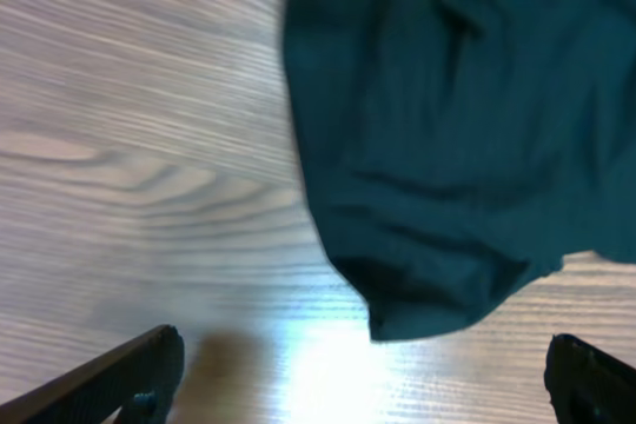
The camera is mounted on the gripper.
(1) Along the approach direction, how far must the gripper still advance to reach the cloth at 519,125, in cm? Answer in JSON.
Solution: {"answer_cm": 18.4}
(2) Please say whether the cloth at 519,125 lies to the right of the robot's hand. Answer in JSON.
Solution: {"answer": true}
